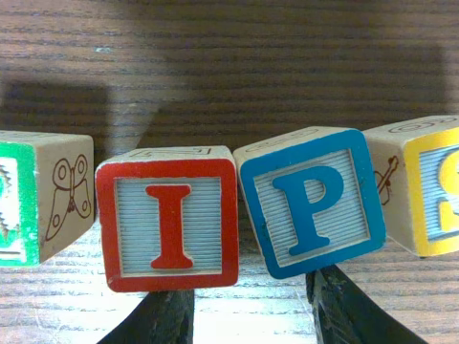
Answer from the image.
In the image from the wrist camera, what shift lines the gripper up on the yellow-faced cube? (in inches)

Right by 1.9 inches / up by 1.7 inches.

